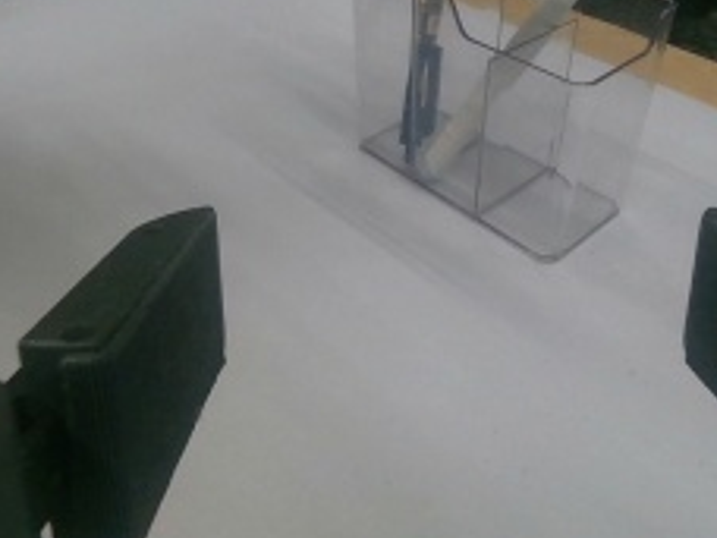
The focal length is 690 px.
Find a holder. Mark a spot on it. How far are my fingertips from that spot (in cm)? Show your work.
Where the fingertips would meet: at (434, 247), depth ≈ 11.2 cm
Holder: at (507, 124), depth ≈ 27.0 cm
Ahead = object depth − fingertip depth = 27.0 − 11.2 = 15.8 cm
Right of the fingertips ≈ 4.1 cm
Down from the fingertips ≈ -3.9 cm
Total distance = √(ahead² + right² + down²) = √(15.8² + 4.1² + (-3.9)²) = 16.8 cm
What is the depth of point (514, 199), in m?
0.29
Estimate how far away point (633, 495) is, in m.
0.21
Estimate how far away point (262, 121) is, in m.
0.38
